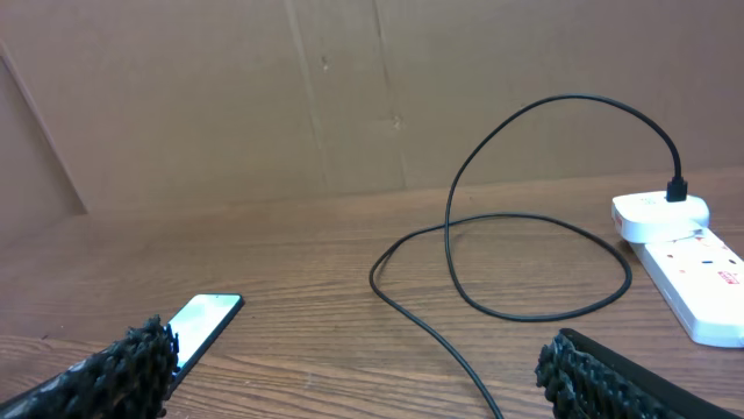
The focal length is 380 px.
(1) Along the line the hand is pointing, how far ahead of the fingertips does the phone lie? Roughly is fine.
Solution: Something like 26cm.
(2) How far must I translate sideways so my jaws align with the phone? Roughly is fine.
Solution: About 19cm to the left.
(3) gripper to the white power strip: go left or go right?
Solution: I'm going with right.
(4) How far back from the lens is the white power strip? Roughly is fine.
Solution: Roughly 32cm.
